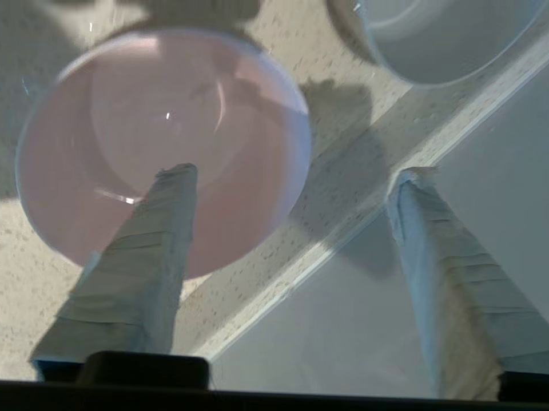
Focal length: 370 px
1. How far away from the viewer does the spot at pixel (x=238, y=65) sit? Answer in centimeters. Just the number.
17.9
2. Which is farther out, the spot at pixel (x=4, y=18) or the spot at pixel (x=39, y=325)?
spot at pixel (x=39, y=325)
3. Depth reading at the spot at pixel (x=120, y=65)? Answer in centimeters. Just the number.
16.4
